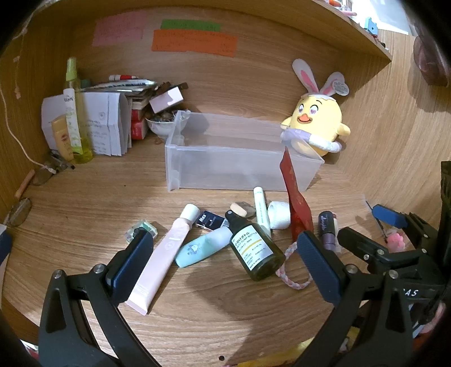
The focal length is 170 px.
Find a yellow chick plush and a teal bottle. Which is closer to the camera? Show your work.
Yellow chick plush: pixel (315, 127), depth ≈ 36.4 cm
Teal bottle: pixel (203, 248), depth ≈ 17.6 cm
Compare the depths: 17.6 < 36.4
Closer: teal bottle
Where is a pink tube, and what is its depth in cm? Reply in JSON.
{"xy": [161, 260], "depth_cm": 15.9}
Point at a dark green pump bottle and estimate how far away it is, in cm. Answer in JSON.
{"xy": [257, 248], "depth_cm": 15.4}
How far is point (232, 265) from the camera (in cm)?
18.0
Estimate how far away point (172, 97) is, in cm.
33.8
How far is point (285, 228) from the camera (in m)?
0.220
